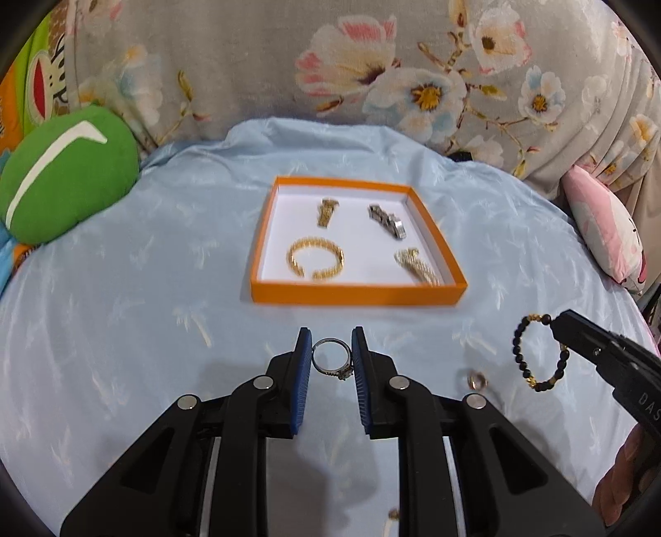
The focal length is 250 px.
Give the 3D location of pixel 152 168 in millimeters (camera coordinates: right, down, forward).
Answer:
(-383, -215, 416)

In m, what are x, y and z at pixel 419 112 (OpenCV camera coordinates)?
(0.184, -0.320, 0.428)

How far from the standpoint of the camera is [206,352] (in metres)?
0.18

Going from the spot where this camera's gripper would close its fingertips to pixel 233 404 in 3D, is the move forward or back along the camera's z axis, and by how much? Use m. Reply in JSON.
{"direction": "back", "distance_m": 0.065}

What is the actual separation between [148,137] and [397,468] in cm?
67.3

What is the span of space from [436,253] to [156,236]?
0.35 m

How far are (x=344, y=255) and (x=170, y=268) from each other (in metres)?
0.20

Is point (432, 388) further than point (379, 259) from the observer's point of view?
No

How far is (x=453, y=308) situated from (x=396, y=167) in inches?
11.16

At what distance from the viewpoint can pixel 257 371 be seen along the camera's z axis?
178 millimetres

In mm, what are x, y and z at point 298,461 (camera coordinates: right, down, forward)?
(-21, 128, 132)

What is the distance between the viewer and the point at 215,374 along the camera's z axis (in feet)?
0.56

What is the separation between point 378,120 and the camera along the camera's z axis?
0.46m

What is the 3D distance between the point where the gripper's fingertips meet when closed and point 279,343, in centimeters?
8.3

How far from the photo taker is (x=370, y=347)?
0.20 m

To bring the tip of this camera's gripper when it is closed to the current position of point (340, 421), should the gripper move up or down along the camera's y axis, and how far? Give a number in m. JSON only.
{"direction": "down", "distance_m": 0.074}

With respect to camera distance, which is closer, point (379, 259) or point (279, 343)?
point (279, 343)

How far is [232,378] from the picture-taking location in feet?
0.56

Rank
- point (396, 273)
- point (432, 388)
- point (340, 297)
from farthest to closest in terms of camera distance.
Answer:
1. point (396, 273)
2. point (340, 297)
3. point (432, 388)

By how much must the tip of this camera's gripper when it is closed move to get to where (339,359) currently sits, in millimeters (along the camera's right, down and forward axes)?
(7, 32, 49)

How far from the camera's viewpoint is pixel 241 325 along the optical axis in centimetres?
20.5

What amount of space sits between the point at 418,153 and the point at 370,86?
0.16m

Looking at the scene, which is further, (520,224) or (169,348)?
(520,224)

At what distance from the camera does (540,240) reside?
387 mm

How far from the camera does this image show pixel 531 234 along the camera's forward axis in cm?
39.8

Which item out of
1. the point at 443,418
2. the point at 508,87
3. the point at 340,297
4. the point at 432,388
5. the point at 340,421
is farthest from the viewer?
the point at 508,87

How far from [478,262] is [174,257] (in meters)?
0.38
